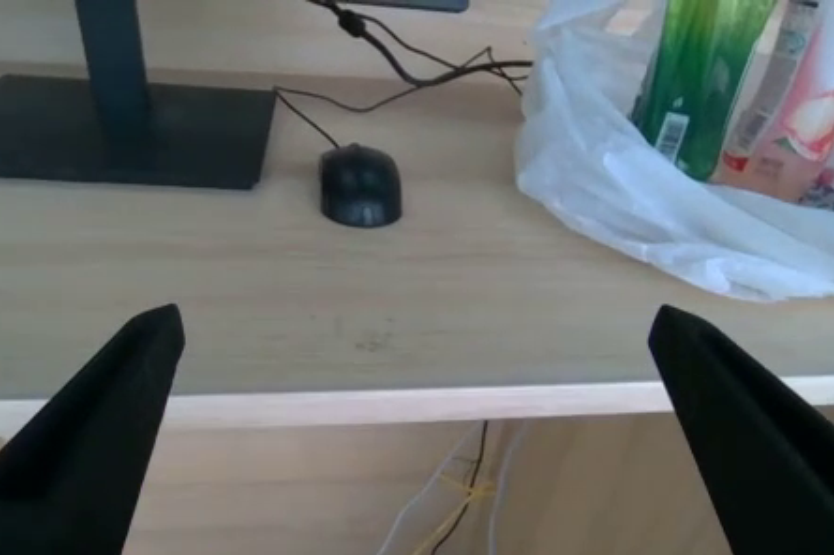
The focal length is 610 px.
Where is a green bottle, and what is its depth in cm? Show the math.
Pixel: (686, 113)
Edges: (653, 60), (738, 91)
Size in the image = sqrt((738 - 653)**2 + (91 - 60)**2) = 90 px
Actual size ~ 5.6 cm
Distance from the camera = focal length * actual size / size in the image = 610 * 5.6 / 90 = 38.0 cm
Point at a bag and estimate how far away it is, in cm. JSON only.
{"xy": [754, 246], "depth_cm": 31.6}
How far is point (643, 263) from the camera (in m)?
0.358
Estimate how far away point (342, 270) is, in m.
0.323
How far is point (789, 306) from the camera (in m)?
0.332
